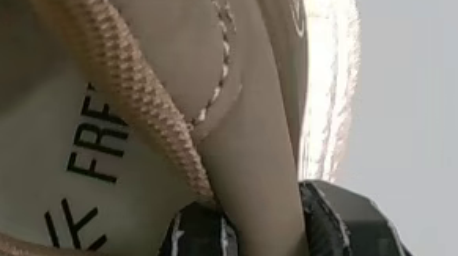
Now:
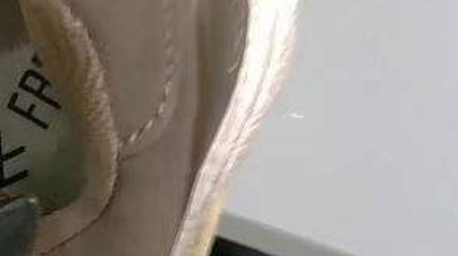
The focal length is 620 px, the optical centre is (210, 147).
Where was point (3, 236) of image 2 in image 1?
on the gripper
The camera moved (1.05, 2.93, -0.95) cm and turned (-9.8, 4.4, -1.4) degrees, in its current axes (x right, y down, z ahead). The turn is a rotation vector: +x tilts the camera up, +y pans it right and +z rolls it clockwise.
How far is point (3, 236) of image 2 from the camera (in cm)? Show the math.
Same point in image 1: it moves with the camera, so can't triangulate
Depth by eye ≈ 8.7 cm
